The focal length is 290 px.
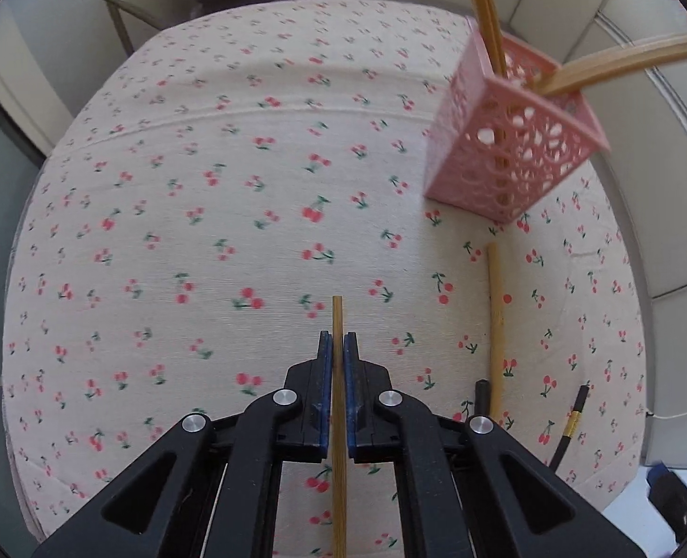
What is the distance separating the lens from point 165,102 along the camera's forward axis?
189 mm

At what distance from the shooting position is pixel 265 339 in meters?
0.148

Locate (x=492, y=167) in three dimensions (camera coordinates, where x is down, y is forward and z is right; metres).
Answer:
(-0.059, 0.133, 0.080)

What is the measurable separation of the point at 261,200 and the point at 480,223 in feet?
0.470

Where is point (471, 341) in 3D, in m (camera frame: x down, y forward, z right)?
(0.037, 0.157, 0.075)

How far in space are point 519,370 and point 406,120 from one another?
0.196 meters

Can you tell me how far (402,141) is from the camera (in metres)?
0.192

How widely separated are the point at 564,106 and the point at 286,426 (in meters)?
0.211

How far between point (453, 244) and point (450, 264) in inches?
0.55

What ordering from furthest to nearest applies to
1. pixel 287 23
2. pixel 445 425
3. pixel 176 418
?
pixel 287 23, pixel 176 418, pixel 445 425

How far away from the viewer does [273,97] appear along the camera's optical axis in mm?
194

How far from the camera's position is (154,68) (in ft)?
0.672

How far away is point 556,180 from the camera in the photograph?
12.2cm

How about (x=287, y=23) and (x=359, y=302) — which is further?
(x=287, y=23)

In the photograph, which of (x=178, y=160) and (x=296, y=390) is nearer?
(x=296, y=390)

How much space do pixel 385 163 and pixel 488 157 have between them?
2.99 inches

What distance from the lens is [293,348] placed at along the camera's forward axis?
148 mm

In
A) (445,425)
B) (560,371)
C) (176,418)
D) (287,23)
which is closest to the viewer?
(445,425)

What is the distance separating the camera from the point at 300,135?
185 millimetres

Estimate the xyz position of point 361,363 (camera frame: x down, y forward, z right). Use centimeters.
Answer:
(2.9, 9.7, 0.6)

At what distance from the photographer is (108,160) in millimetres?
170

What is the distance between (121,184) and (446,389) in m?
0.263

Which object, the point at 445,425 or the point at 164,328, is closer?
the point at 445,425
